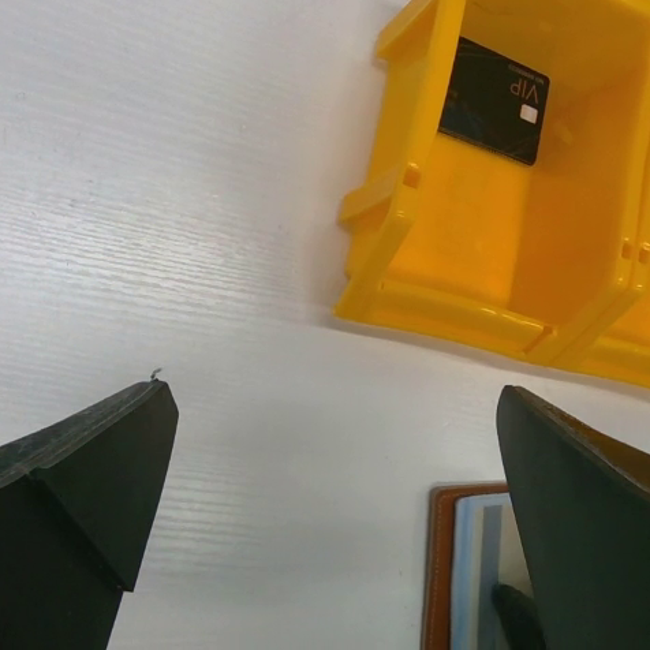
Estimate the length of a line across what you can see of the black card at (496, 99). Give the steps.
Physical size ≈ 5.3 cm
Opposite edges: (479, 147), (512, 60)
Apparent size = sqrt((512 - 479)^2 + (147 - 60)^2) = 93 px
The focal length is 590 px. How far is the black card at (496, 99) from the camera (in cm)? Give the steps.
Depth = focal length * physical size / apparent size = 590 * 5.3 / 93 = 33.6 cm
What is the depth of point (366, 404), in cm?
30.7
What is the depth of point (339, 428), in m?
0.30
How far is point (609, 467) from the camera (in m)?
0.09
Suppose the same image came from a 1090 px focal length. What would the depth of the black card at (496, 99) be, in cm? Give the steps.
Depth = focal length * physical size / apparent size = 1090 * 5.3 / 93 = 62.1 cm
